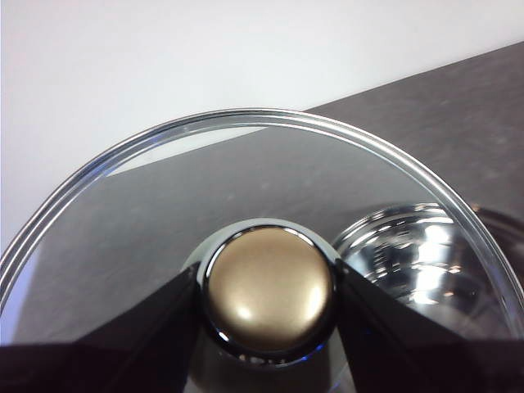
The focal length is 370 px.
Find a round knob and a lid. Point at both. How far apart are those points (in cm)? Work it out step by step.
Round knob: pixel (270, 284), depth ≈ 10.4 cm
Lid: pixel (119, 229), depth ≈ 70.7 cm
Difference across the image ≈ 28.5 cm
Depth difference = 70.7 − 10.4 = 60.3 cm
Distance = √(difference across the image² + depth difference²) = √(28.5² + 60.3²) = 66.7 cm
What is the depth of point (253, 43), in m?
0.71
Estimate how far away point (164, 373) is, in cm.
9.2
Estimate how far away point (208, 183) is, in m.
0.75
